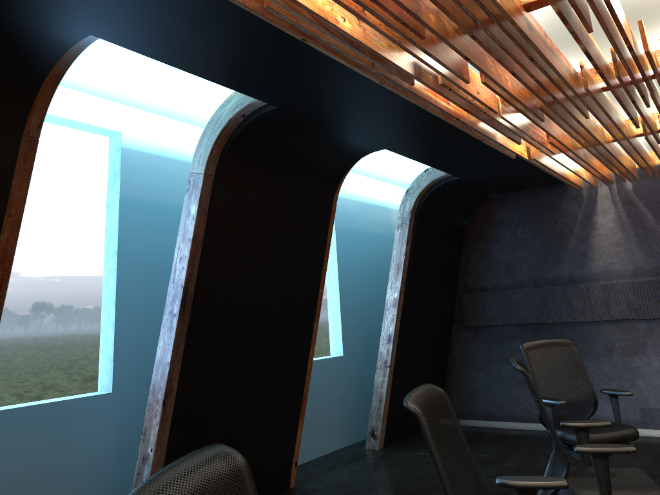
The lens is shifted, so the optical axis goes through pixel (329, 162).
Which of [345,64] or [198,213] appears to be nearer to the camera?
[345,64]

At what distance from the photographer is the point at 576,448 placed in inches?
115

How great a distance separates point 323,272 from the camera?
5.57m

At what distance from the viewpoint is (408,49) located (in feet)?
10.1

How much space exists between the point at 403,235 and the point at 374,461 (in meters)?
2.51

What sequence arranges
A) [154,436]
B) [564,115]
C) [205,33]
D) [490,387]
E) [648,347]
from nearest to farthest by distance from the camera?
[205,33] < [154,436] < [564,115] < [648,347] < [490,387]

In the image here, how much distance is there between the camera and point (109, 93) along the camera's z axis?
16.4ft

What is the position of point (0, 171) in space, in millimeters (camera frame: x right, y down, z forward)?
(-1821, 46, 3122)

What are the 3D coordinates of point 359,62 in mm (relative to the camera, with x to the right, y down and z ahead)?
(167, -569, 3219)

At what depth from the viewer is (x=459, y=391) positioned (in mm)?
7836

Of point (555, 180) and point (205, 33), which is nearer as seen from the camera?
point (205, 33)

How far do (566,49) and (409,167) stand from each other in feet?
12.2

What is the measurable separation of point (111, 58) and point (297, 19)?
2.22m

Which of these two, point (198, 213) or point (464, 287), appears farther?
point (464, 287)

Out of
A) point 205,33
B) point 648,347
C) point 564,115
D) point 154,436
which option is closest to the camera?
point 205,33

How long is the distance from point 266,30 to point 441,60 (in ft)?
3.33

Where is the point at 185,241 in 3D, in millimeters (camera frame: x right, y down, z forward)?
(-1099, 598, 4294)

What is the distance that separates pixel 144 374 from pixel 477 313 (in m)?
4.72

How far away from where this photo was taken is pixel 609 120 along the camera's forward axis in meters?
4.86

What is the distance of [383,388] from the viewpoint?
672 centimetres

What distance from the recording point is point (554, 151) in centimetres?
539

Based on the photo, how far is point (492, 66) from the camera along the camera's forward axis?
3556 millimetres

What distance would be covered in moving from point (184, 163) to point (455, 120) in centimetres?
281
